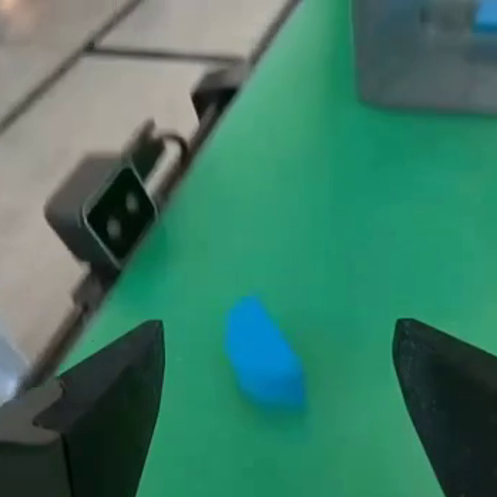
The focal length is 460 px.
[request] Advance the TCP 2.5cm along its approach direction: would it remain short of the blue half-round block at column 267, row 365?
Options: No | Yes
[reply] Yes
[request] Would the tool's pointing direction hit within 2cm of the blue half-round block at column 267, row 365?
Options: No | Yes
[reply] No
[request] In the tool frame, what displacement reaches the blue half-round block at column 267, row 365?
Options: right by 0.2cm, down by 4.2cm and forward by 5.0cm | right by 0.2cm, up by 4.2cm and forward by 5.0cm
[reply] right by 0.2cm, down by 4.2cm and forward by 5.0cm
